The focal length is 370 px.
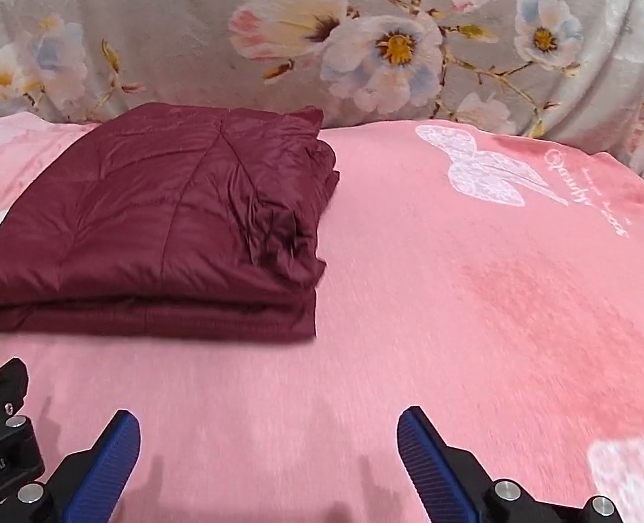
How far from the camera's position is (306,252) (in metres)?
0.200

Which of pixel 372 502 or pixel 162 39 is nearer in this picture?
pixel 372 502

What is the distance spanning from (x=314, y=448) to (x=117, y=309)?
13.4 cm

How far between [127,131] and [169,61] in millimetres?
342

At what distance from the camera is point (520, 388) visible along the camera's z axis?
187 mm

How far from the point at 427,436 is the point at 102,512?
0.090 metres

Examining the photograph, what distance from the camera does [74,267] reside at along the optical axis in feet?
0.567

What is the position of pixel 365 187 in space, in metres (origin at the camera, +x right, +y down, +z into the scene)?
(0.049, -0.083, 0.410)

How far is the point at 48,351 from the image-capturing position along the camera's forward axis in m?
0.183

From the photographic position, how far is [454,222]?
35.9 cm

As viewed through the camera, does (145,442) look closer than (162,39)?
Yes

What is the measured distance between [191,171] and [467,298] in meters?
0.208

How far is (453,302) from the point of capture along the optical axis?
252 millimetres

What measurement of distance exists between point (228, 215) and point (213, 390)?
101 millimetres

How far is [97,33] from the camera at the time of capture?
0.472 m

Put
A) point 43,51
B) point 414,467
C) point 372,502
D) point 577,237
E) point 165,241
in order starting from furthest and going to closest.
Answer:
point 43,51
point 577,237
point 165,241
point 372,502
point 414,467

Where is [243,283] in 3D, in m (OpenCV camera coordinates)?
(-0.039, 0.011, 0.184)

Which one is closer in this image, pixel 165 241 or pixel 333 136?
pixel 165 241

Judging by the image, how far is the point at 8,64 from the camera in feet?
1.525

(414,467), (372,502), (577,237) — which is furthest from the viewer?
(577,237)

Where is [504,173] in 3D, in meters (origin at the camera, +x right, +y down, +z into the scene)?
(0.283, -0.142, 0.521)

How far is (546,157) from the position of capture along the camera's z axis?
62.8 centimetres

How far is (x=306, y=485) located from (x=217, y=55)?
0.601 metres
